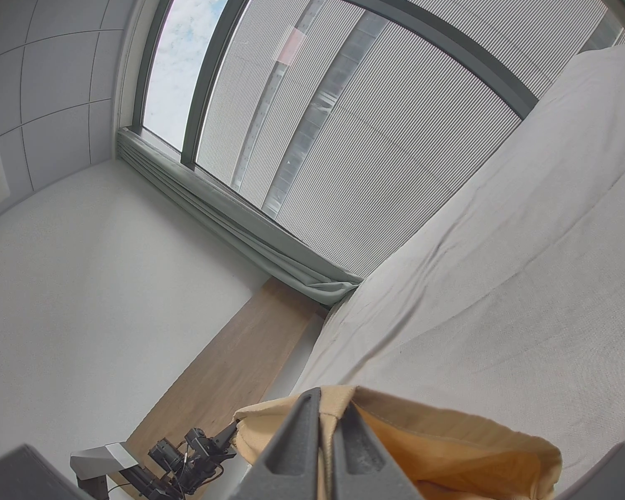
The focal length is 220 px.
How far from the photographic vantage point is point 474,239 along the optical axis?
47.2 cm

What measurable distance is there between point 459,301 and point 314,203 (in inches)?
40.70

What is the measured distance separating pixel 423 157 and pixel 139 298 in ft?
5.572

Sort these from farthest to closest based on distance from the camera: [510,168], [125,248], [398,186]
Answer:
[125,248] > [398,186] > [510,168]

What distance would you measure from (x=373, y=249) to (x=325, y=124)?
74.3 cm

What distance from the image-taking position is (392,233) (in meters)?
1.158

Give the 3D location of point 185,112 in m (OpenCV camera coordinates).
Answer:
(-1.018, -1.125, 1.463)

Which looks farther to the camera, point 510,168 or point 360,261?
point 360,261

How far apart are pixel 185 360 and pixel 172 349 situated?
9.3 cm

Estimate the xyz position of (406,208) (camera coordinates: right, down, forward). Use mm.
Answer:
(492, -224, 1077)

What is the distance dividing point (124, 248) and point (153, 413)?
1.066m

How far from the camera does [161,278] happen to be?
1182 millimetres

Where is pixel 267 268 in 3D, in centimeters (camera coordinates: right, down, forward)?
(-29.8, 11.9, 140.8)

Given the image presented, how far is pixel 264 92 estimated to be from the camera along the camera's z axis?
1.127 meters

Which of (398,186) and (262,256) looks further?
(262,256)

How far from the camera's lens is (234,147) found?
1.370 metres

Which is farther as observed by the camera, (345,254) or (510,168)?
(345,254)

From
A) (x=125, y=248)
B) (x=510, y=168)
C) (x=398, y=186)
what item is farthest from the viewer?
(x=125, y=248)

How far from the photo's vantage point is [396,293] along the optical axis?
707mm

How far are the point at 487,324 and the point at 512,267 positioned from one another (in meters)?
0.120

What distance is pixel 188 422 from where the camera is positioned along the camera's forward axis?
0.691 meters

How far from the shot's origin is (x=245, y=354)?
103.8cm

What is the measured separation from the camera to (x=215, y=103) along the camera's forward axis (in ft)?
4.235
